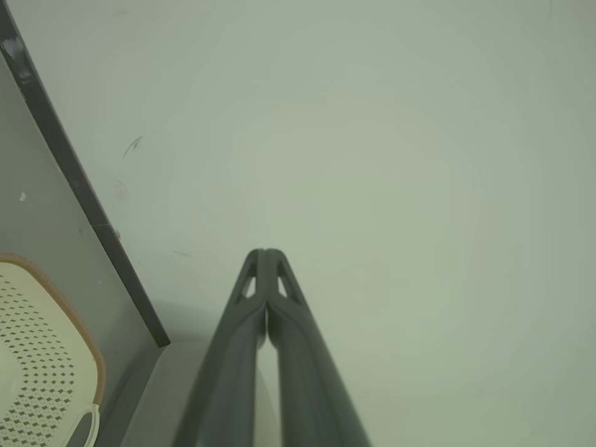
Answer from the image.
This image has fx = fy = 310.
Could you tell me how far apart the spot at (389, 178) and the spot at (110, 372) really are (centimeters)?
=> 73.2 centimeters
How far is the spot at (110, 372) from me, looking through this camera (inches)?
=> 25.7 inches
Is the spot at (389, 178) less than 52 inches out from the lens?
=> yes
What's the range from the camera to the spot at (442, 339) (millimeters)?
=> 786 millimeters
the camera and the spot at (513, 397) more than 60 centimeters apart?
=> yes
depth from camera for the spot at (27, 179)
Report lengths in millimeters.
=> 482 millimeters
